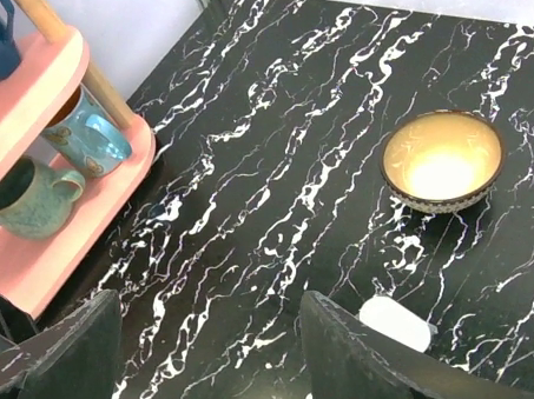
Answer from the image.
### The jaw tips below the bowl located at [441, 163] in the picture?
Yes.

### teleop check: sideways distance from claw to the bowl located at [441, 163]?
Right 24.3 centimetres.

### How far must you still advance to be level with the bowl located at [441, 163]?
29.0 centimetres.

